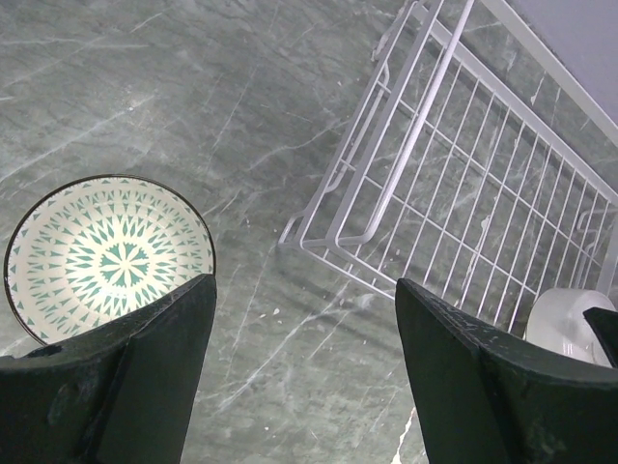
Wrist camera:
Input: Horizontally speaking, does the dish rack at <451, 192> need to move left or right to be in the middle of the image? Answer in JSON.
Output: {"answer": "left"}
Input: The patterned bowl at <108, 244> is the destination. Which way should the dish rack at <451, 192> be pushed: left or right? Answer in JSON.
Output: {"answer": "left"}
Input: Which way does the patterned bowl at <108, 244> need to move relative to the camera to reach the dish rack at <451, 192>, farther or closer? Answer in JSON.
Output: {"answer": "farther"}
